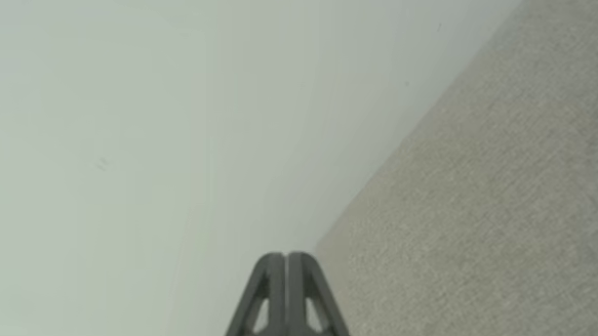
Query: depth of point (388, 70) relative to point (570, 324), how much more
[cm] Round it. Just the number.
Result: 42
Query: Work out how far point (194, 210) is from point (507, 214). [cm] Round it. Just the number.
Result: 53
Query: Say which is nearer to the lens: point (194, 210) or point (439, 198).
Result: point (439, 198)
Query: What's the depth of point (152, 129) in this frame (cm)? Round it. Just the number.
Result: 67
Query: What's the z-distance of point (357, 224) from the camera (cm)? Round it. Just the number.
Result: 44
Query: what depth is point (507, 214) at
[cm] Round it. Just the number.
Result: 27
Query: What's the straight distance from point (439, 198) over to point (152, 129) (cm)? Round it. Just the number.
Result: 44
